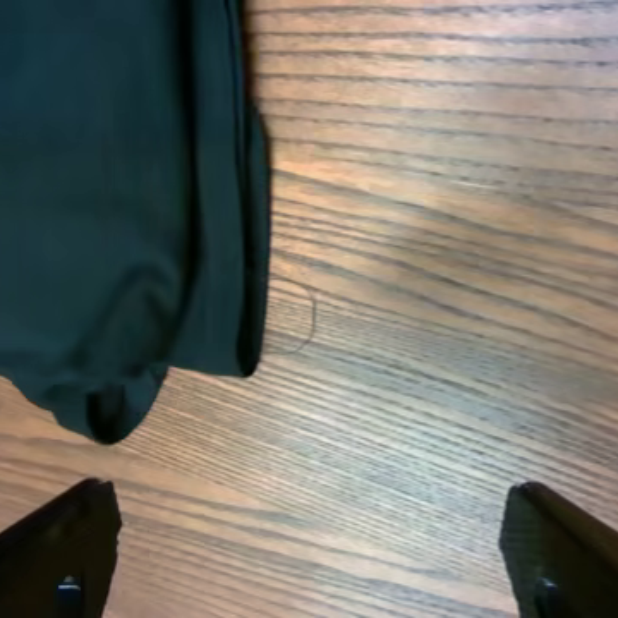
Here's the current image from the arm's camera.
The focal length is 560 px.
Tell the distance of the fingers tips to the garment near (71, 239). A rough figure will do.
Answer: ~19 centimeters
